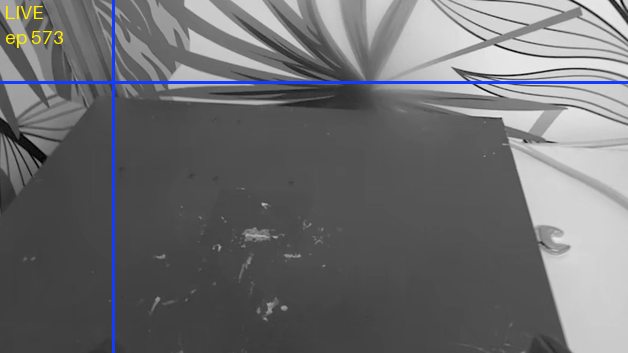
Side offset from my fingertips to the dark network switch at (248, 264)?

left by 5.7 cm

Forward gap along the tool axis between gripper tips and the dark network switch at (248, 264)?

16.4 cm

